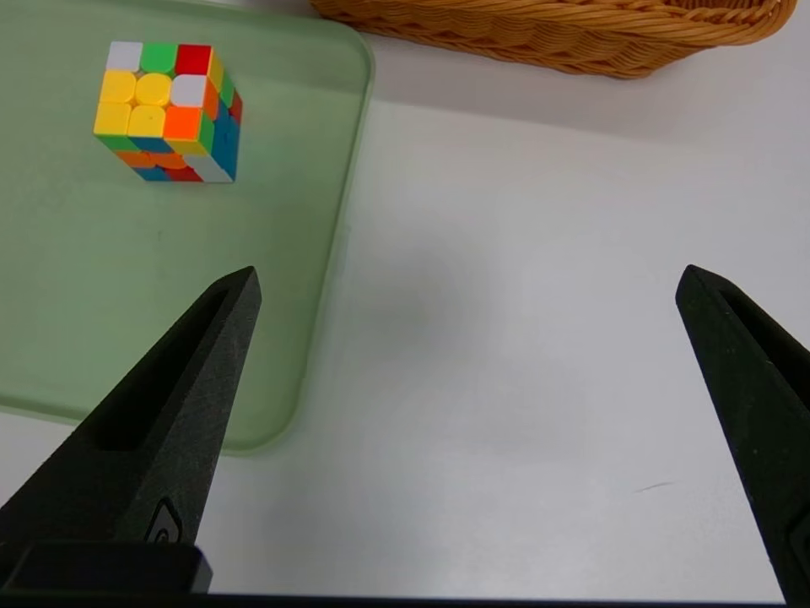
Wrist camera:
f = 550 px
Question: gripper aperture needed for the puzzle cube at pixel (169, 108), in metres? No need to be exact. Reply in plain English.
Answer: Side to side, the width of the puzzle cube at pixel (169, 108) is about 0.08 m.

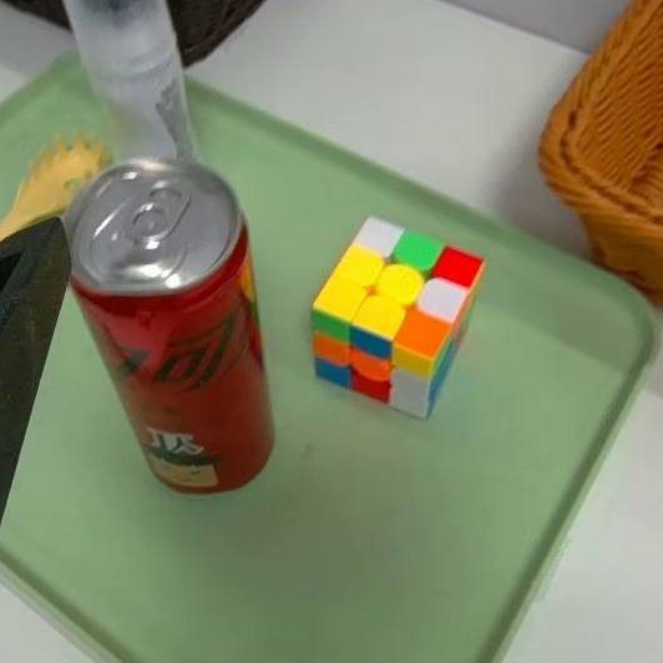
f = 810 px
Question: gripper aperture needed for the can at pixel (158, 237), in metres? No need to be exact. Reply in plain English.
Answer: Side to side, the width of the can at pixel (158, 237) is about 0.05 m.

